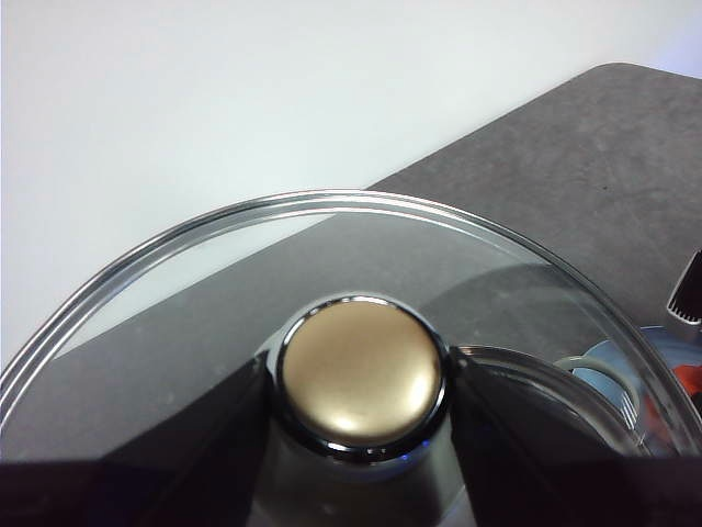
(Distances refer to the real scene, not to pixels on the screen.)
Measure the straight-line distance from point (587, 131) to point (12, 495). Round it.
About 95 centimeters.

Is point (12, 495) set back farther from the camera than point (35, 123)?
Nope

Along the viewing direction, how far away is point (539, 416)? Round it.
Roughly 9 centimeters from the viewpoint.

